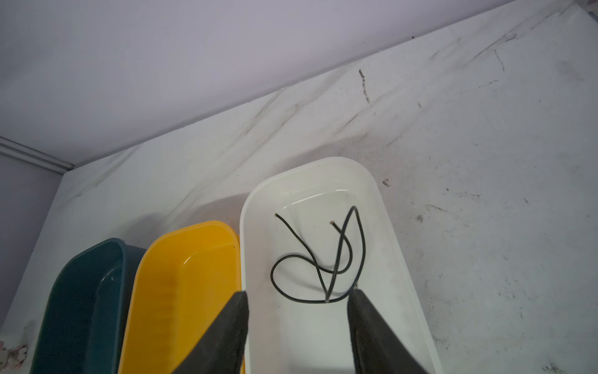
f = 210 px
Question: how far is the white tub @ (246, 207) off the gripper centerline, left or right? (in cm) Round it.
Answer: 6 left

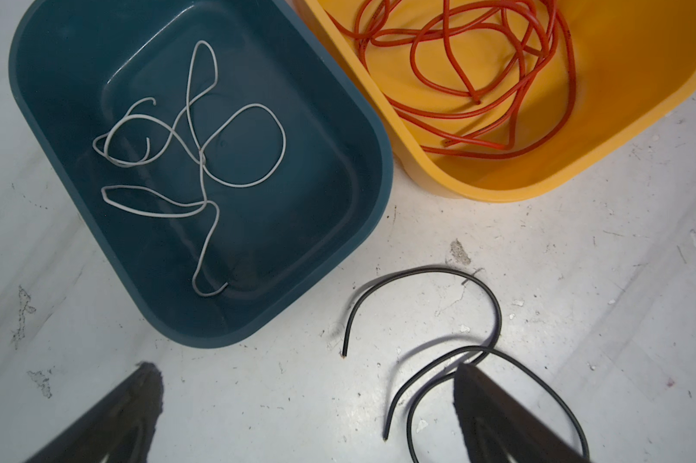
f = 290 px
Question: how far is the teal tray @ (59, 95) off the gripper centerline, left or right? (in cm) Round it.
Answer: 18 left

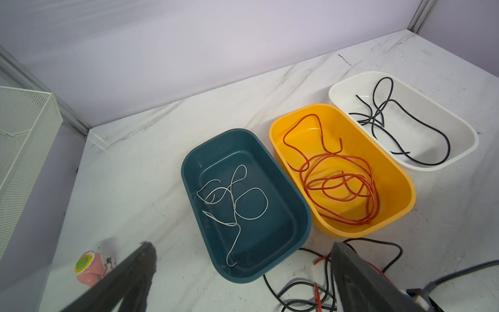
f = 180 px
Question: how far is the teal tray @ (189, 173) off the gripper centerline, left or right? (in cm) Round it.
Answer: 11 left

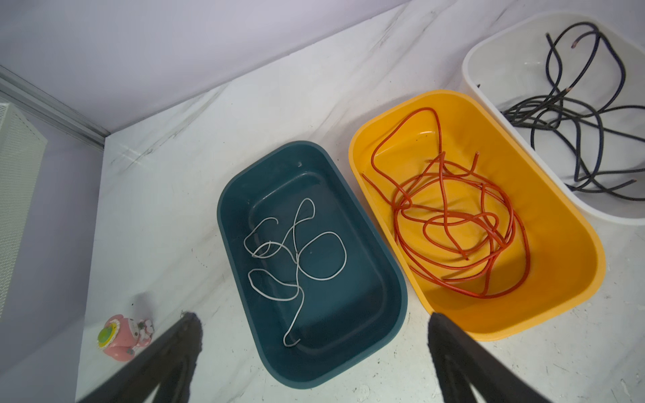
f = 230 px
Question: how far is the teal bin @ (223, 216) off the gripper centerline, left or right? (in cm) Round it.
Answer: 12 left

